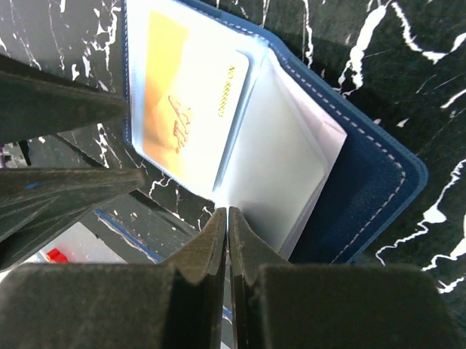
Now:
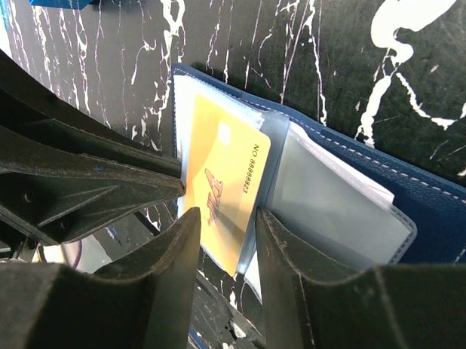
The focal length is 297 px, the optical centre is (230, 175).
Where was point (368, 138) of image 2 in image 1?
[356, 73]
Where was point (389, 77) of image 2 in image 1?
[384, 7]
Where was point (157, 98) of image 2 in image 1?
[100, 30]
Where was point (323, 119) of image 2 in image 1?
[308, 54]
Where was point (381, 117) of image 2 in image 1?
[372, 52]
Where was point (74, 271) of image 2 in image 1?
on the gripper
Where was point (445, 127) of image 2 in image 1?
[435, 61]
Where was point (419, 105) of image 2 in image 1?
[412, 38]
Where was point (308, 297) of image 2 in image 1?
on the gripper
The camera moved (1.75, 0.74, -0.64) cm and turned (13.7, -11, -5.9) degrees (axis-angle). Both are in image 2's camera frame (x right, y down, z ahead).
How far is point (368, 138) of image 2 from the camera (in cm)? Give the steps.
Same point in image 1: (356, 73)
Lens distortion: small
Corrected for the turn = (356, 73) rotated by (-13.7, 11, 5.9) degrees = (429, 158)
Shift in x = 429 - 368 = 61 px
Pixels from centre = 429 - 230 = 199 px
Depth = (focal length * move right - pixels from centre * move ahead) / shift = (297 * 1.75 - 199 * (-0.64)) / 61 = (519.75 - (-127.36)) / 61 = 647.11 / 61 = 10.6 cm
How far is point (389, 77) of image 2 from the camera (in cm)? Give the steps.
Same point in image 1: (384, 7)
Lens distortion: small
Corrected for the turn = (384, 7) rotated by (-13.7, 11, 5.9) degrees = (459, 96)
Shift in x = 459 - 389 = 70 px
Pixels from centre = 459 - 230 = 229 px
Depth = (focal length * move right - pixels from centre * move ahead) / shift = (297 * 1.75 - 229 * (-0.64)) / 70 = (519.75 - (-146.56)) / 70 = 666.31 / 70 = 9.5 cm
